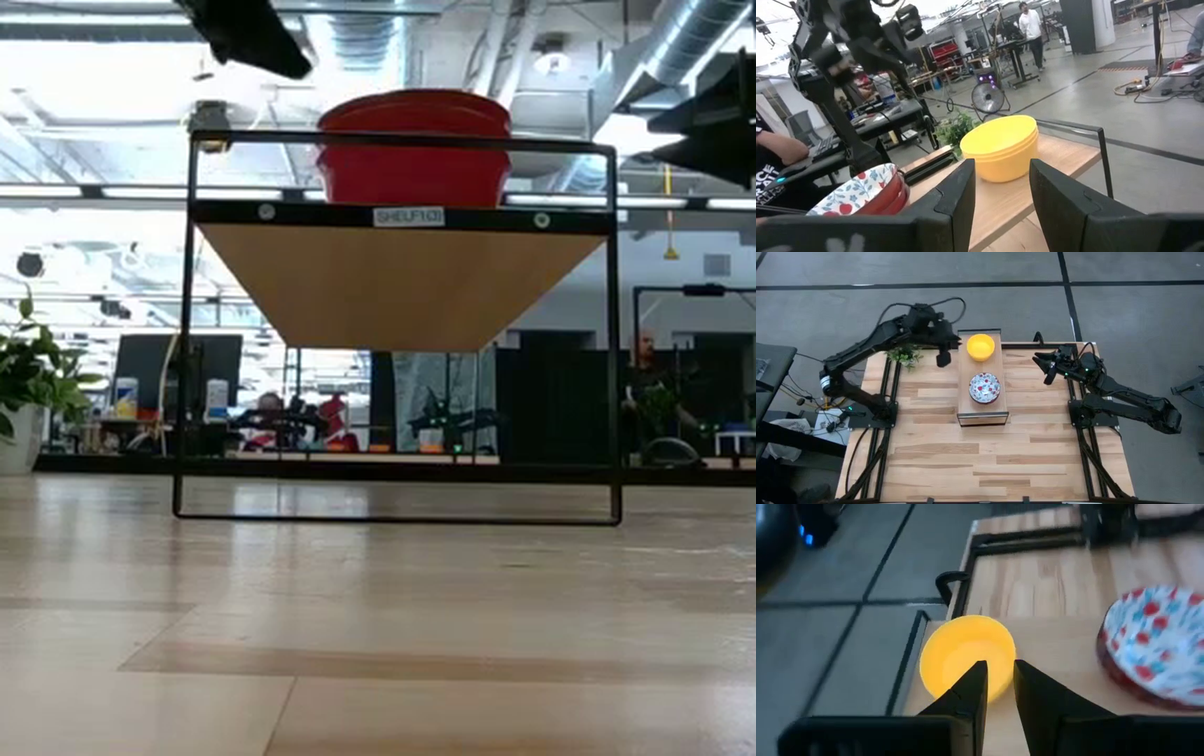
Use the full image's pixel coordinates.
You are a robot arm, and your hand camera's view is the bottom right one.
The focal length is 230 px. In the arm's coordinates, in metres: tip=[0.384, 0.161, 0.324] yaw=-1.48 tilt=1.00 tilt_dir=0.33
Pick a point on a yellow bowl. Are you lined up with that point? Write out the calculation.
Yellow bowl: pixel (966, 654)
Spot straight below the gripper: (1058, 754)
Offset right in the picture ≈ -0.091 m
Offset up in the picture ≈ 0.108 m
Picture right, in the arm's axes = (cos(yaw), sin(yaw)) = (cos(-1.48), sin(-1.48)) = (0.091, -0.996)
Picture up, in the arm's axes = (-sin(yaw), cos(yaw)) = (0.996, 0.091)
Move = offset right × picture right + offset up × picture up = -0.091 × (0.091, -0.996) + 0.108 × (0.996, 0.091) = (0.099, 0.100) m
New position = tip + move = (0.384, 0.161) + (0.099, 0.100) = (0.483, 0.261) m
Distance to move = √(0.099² + 0.100²) = 0.141 m
Lined up (within 0.02 m)? 0.141 ≥ 0.02, so no
